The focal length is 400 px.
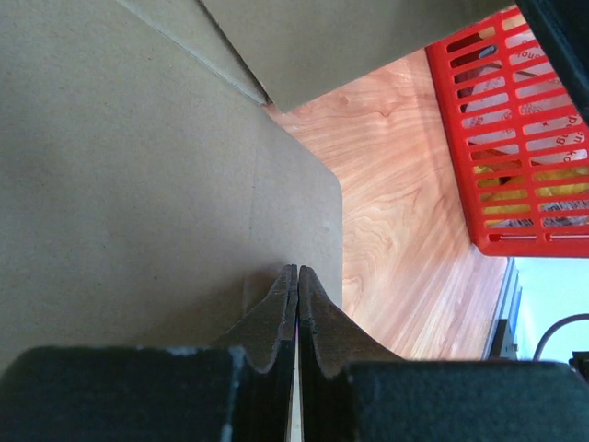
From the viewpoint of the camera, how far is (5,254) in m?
0.09

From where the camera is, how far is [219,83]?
0.14 m

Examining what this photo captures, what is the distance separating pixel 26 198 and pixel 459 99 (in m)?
0.38

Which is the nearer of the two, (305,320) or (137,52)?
(305,320)

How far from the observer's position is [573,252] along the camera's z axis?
0.36 metres

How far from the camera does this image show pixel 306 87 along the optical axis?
5.99 inches

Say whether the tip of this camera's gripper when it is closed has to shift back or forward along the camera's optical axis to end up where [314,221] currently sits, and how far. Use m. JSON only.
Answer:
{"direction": "forward", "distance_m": 0.029}

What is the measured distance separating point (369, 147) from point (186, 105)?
140mm

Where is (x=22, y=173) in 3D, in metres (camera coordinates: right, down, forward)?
(-0.061, -0.011, 0.090)

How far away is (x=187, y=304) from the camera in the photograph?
0.12 metres

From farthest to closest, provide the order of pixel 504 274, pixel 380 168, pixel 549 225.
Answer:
pixel 504 274, pixel 549 225, pixel 380 168

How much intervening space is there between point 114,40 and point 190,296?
0.253 ft

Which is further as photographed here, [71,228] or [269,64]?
[269,64]

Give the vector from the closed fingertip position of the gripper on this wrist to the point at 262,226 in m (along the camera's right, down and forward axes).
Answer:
(-0.013, -0.017, 0.001)

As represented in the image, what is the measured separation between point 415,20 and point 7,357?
139mm

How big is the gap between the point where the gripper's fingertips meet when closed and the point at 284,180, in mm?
39

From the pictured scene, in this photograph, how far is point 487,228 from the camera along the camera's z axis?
1.312 ft

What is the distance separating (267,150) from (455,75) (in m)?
0.29

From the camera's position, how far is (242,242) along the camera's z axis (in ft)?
0.46

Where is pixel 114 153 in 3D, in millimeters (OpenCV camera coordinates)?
(-49, -18, 108)

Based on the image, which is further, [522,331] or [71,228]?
[522,331]

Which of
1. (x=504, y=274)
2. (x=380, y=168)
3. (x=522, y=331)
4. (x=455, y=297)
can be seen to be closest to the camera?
(x=380, y=168)

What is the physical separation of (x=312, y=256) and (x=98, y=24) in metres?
0.11

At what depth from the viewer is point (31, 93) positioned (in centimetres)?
9.4

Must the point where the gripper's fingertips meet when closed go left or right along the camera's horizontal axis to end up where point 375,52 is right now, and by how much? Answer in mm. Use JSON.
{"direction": "right", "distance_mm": 27}

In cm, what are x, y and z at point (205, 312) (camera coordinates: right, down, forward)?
(-2.8, 2.8, 12.4)

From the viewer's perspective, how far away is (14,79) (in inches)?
3.59
